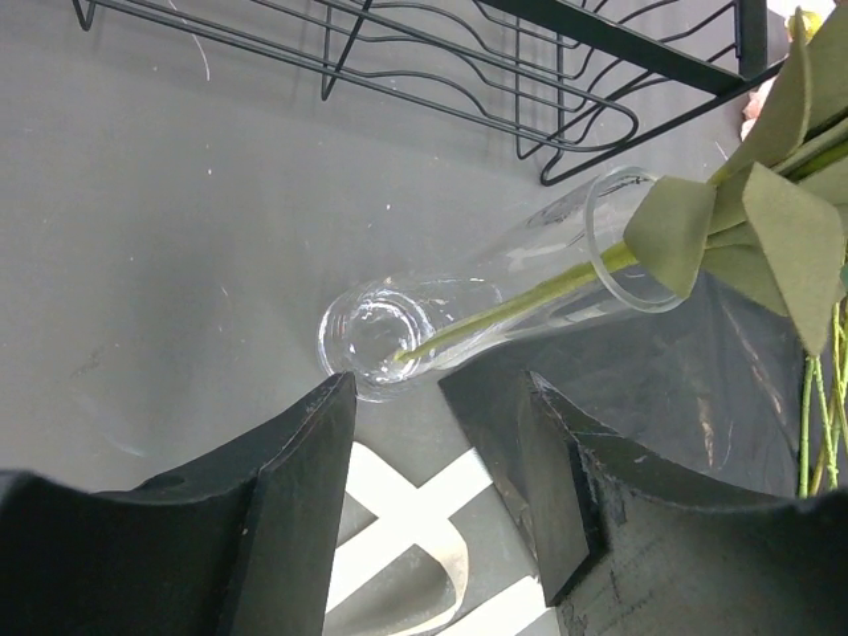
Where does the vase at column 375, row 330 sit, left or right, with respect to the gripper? left
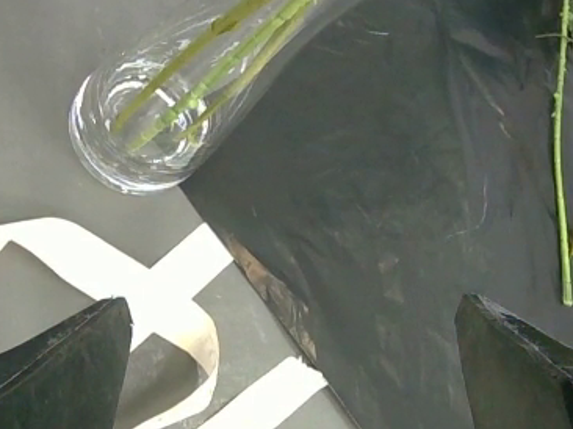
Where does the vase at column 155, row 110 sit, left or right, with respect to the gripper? left
